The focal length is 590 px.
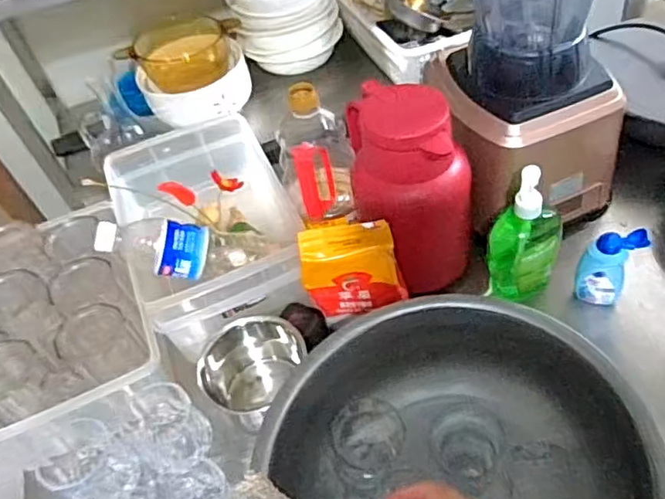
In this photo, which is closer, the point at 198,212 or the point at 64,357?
the point at 64,357

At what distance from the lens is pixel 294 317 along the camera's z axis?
27.71 inches

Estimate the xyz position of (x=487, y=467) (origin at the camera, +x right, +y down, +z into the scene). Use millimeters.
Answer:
(159, 223, 586)

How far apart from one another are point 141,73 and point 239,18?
0.881 ft

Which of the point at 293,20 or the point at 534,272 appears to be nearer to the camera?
the point at 534,272

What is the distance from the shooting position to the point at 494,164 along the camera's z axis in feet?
2.460

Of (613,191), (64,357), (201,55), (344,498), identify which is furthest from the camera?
(201,55)

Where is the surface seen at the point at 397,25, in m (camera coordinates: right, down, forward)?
(0.164, -0.564, 1.456)

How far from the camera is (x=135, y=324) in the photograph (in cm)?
68.2

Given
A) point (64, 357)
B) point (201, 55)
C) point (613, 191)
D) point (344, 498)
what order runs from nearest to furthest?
point (344, 498) < point (64, 357) < point (613, 191) < point (201, 55)

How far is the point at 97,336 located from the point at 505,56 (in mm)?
557

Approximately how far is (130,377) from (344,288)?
0.807 feet

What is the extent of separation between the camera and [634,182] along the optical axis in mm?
780

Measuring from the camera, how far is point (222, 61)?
1.432 metres

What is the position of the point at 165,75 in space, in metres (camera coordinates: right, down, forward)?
(-0.402, -0.425, 1.479)

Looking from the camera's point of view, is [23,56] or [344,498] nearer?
[344,498]

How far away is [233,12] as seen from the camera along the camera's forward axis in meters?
1.433

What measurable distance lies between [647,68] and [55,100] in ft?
4.585

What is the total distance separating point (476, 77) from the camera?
27.13 inches

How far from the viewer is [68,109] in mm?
1598

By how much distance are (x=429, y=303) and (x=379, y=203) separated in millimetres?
143

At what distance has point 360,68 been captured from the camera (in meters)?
1.567

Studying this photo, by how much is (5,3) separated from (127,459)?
834 millimetres
